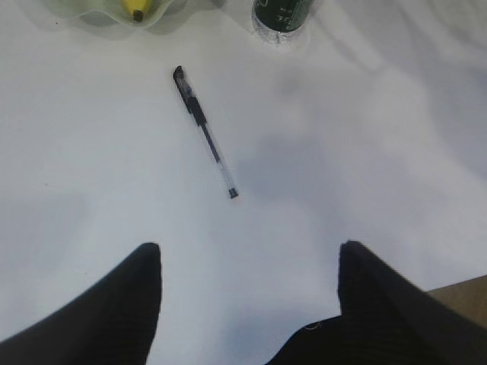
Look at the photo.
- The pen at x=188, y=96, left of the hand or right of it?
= left
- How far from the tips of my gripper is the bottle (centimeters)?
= 32.3
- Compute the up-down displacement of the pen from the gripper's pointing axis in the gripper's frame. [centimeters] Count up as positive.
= 0.4
